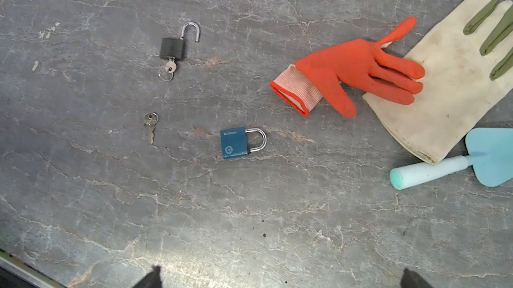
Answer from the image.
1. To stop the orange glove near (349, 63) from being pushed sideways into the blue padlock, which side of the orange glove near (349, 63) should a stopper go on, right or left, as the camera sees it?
left
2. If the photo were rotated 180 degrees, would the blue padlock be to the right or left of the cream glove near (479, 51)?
right
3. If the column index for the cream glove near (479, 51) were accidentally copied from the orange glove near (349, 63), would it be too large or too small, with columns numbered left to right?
too small
